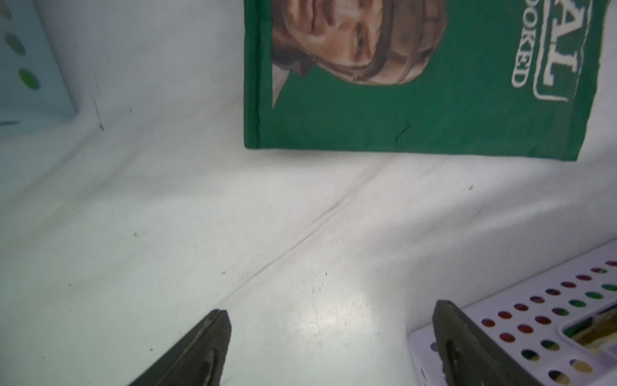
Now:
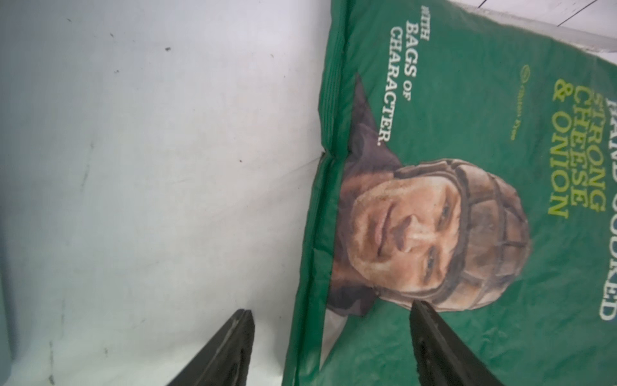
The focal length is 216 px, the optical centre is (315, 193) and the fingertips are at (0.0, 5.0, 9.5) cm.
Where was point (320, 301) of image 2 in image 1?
[267, 56]
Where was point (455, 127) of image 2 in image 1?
out of view
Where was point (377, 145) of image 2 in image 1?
out of view
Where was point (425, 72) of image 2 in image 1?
out of view
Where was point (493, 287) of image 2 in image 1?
[416, 62]
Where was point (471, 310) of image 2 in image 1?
[398, 85]
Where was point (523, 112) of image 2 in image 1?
out of view
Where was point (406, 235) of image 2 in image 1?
[334, 10]
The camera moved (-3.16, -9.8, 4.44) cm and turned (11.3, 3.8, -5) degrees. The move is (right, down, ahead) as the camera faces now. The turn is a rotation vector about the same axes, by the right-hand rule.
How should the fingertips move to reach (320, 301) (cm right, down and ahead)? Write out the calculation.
Same point in image 1: (267, 56)
Lens distortion: small, but non-square pixels can throw off triangulation
Depth by eye ≈ 9.5 cm
Right of the camera ≈ 0.2 cm
Down from the camera ≈ 4.4 cm
Offset = (right, down, depth) - fingertips = (0.2, 4.4, 9.5) - (0.0, 5.0, 9.5) = (0.2, -0.6, 0.0) cm
Between the fingers? yes
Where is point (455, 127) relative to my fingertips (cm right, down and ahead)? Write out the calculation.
Same point in image 1: out of view, so can't triangulate
Depth by eye ≈ 10.7 cm
Right of the camera ≈ 6.9 cm
Down from the camera ≈ -3.1 cm
Offset = (right, down, depth) - fingertips = (6.9, -3.1, 10.7) - (0.0, 5.0, 9.5) = (6.9, -8.1, 1.2) cm
Between the fingers? no
